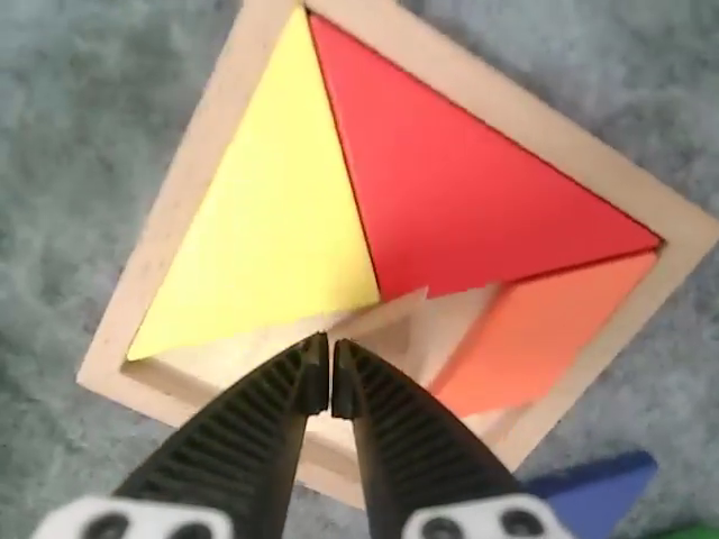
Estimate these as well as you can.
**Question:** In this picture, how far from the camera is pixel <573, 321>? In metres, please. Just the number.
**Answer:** 0.131

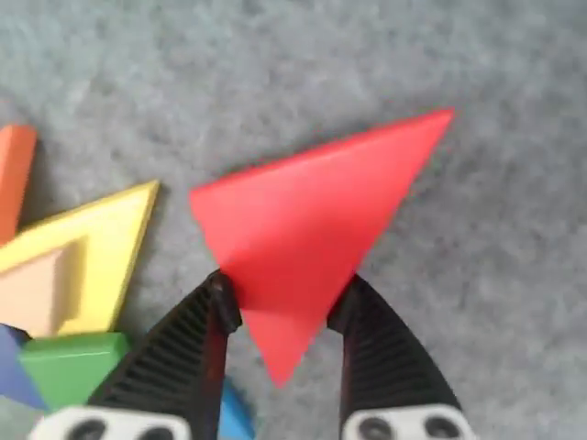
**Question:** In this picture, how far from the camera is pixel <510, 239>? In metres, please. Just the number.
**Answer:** 0.126

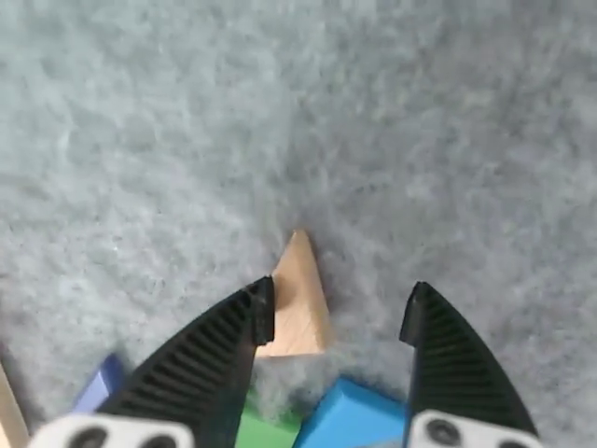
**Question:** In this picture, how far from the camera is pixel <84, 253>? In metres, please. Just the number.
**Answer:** 0.126

